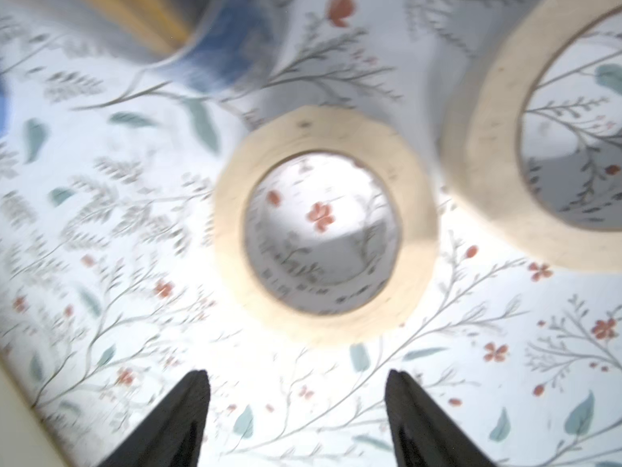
Quick one: fingertip distance to the cream art tape roll at (x=326, y=220)? -> 98 mm.
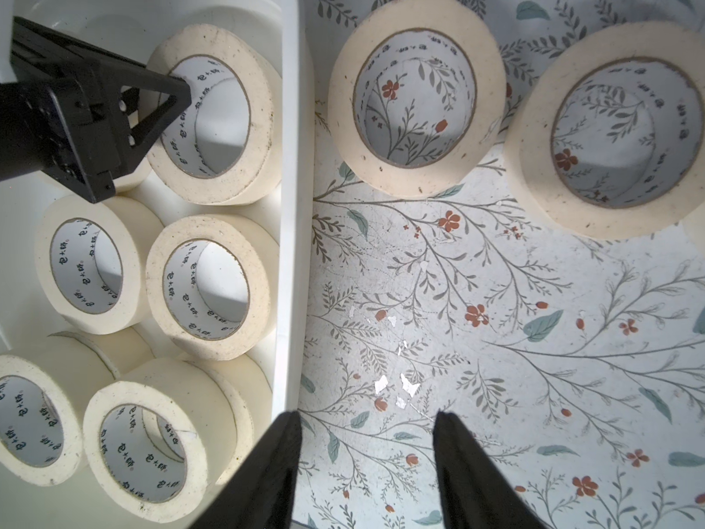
Quick one: fingertip distance to the cream art tape roll at (x=416, y=80)? -> 224 mm.
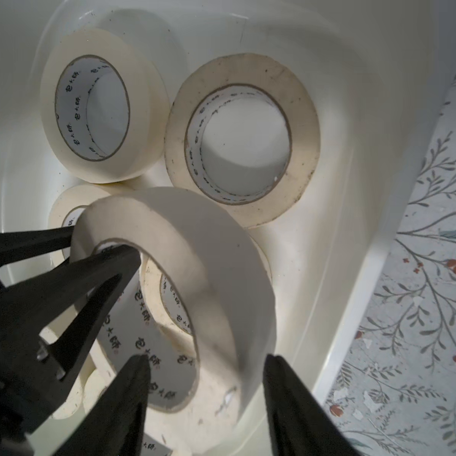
Quick one: fingertip distance to the cream art tape roll at (x=104, y=103)? -> 249 mm.
